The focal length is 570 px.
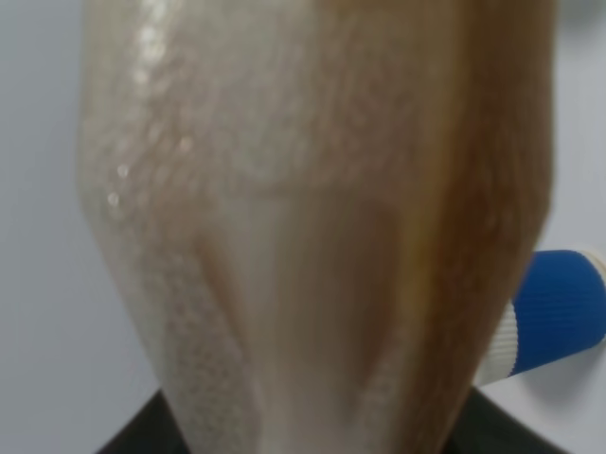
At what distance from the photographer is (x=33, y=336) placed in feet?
1.544

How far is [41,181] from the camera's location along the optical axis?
460 millimetres

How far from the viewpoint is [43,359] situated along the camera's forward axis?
472mm

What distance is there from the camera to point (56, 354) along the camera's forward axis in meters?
0.472

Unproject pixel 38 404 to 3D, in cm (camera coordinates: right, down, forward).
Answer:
(-21.6, 14.8, 47.6)

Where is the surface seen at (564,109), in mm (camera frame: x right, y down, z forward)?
(143, -62, 316)

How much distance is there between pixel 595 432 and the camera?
0.328 m

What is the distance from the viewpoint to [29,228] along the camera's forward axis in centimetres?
46.4

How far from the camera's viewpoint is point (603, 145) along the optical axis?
298mm

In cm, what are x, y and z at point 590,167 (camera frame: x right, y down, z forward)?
(15.3, -3.0, 30.8)

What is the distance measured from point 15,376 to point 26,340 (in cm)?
3.2

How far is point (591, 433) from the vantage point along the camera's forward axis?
331 millimetres

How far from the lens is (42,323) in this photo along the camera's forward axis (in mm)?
470
